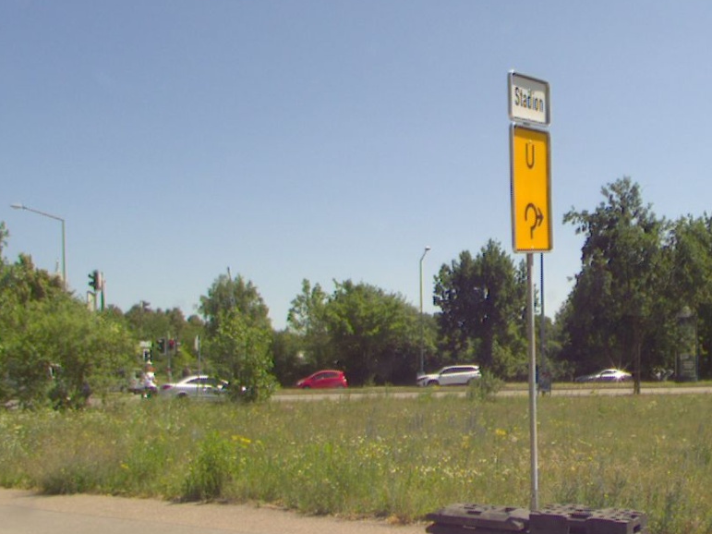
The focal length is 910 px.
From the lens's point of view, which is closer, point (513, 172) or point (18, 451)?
point (513, 172)

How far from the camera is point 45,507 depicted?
1004 cm

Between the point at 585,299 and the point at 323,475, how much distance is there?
121 feet

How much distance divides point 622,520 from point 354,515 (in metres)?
3.12

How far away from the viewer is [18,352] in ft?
88.7

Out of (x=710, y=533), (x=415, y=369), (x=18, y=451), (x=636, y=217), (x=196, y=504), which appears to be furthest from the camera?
(x=415, y=369)

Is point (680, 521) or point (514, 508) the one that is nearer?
point (680, 521)

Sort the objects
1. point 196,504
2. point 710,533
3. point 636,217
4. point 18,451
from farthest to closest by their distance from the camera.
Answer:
point 636,217 > point 18,451 > point 196,504 > point 710,533

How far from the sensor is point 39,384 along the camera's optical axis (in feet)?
87.4

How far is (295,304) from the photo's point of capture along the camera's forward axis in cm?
7151

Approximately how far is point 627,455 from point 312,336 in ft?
188

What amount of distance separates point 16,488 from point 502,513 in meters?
7.08

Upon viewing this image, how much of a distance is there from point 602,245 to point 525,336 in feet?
86.8

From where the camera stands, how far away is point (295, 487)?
31.5 feet

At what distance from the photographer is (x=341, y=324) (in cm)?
6657

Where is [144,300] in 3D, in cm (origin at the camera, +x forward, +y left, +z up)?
(6197, 1361, -226)

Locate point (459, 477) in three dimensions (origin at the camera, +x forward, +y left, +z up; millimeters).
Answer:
(9586, -1112, -2179)

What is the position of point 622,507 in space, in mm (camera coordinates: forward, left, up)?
(6983, -2152, -1860)

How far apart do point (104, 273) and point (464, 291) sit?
32.2 meters

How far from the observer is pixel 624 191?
4567 cm

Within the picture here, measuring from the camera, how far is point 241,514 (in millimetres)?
9027

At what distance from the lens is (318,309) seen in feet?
231

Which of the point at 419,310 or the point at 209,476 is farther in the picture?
the point at 419,310
